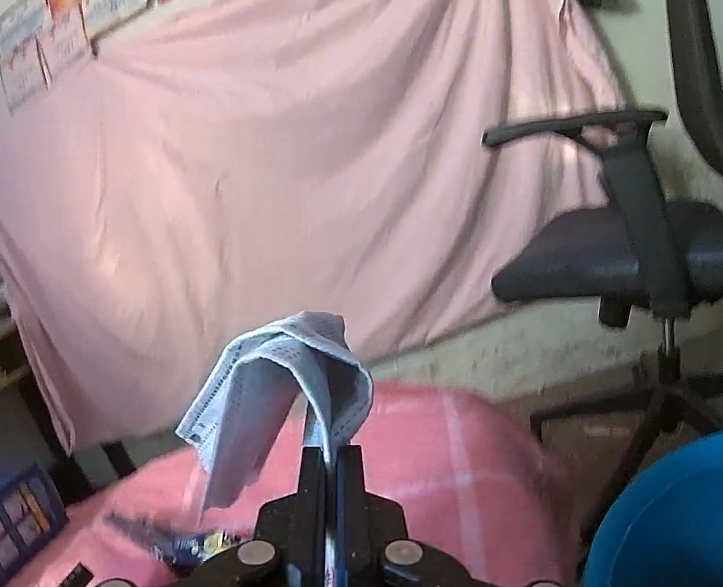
Q1. Depth of the white printed paper @ (274,395) from the viewer (inches)?
A1. 4.9 inches.

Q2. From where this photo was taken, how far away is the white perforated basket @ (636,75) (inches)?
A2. Not in frame.

